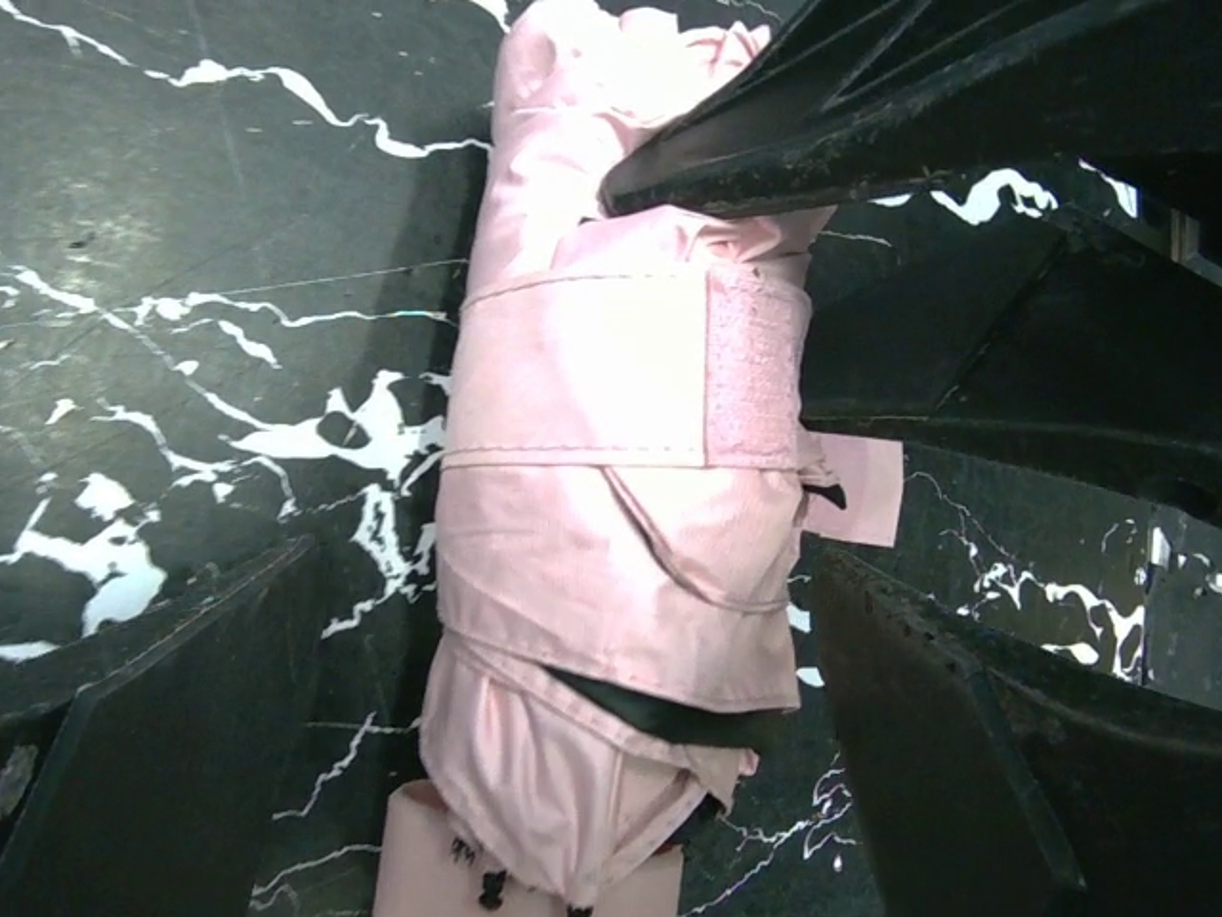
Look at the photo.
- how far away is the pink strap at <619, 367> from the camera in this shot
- Approximately 4.8in.
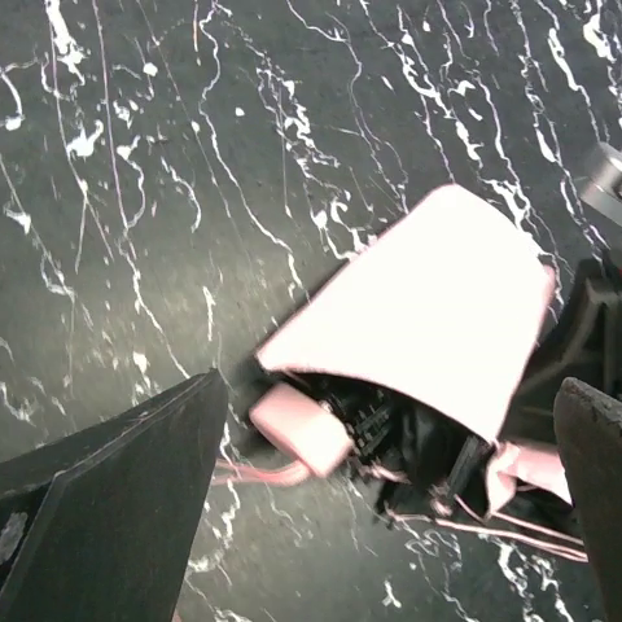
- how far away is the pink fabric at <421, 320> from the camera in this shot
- Approximately 10.2in.
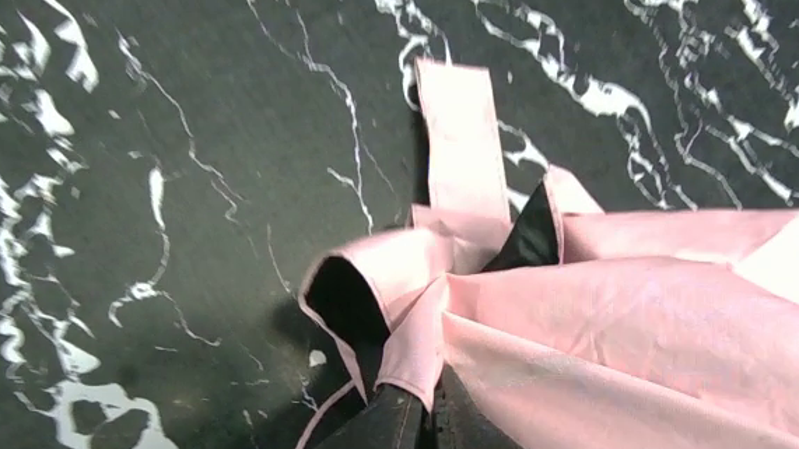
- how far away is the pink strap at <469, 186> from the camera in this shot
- Approximately 8.7in.
